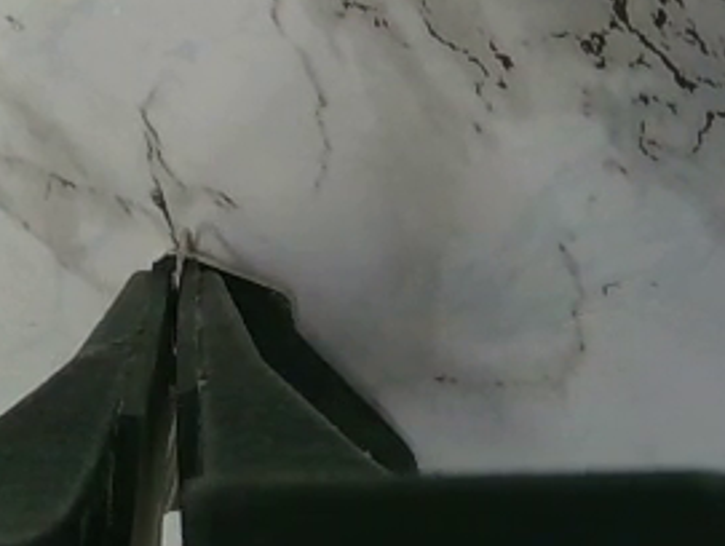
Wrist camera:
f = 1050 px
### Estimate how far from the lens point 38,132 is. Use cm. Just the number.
15

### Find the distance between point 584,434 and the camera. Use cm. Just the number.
16

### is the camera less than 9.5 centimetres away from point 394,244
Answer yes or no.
No

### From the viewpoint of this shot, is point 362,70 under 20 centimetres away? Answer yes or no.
Yes

